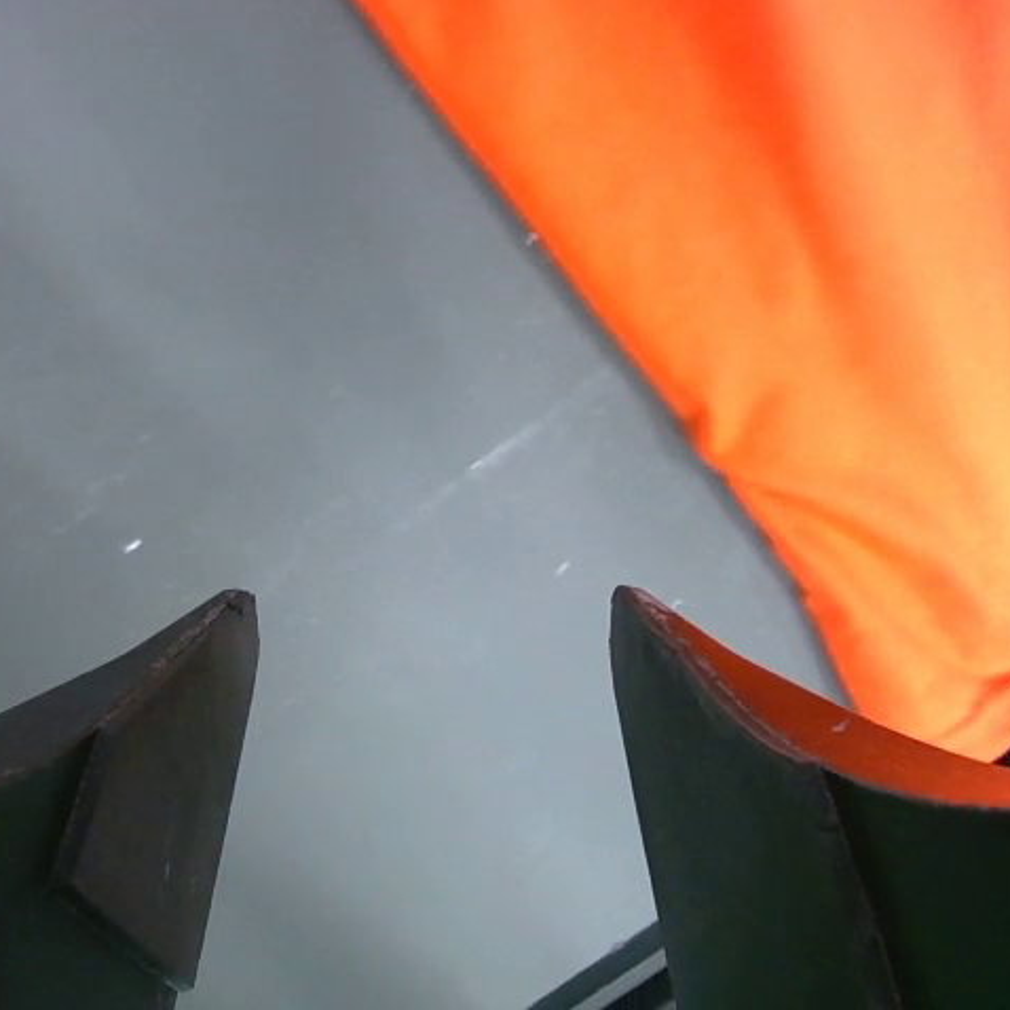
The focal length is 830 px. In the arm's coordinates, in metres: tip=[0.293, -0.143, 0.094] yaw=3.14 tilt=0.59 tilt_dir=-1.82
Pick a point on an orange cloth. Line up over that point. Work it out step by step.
Orange cloth: pixel (816, 201)
Going straight down, the gripper lands at: (387, 491)
Gap right in the picture ≈ 0.107 m
Gap up in the picture ≈ 0.072 m
Picture right, in the arm's axes = (cos(yaw), sin(yaw)) = (cos(3.14), sin(3.14)) = (-1.000, 0.002)
Picture up, in the arm's axes = (-sin(yaw), cos(yaw)) = (-0.002, -1.000)
Move = gap right × picture right + gap up × picture up = 0.107 × (-1.000, 0.002) + 0.072 × (-0.002, -1.000) = (-0.107, -0.072) m
New position = tip + move = (0.293, -0.143) + (-0.107, -0.072) = (0.186, -0.215) m
Length of the move = √((-0.107)² + (-0.072)²) = 0.129 m
Lined up before the move (within 0.02 m)? 0.129 ≥ 0.02, so no
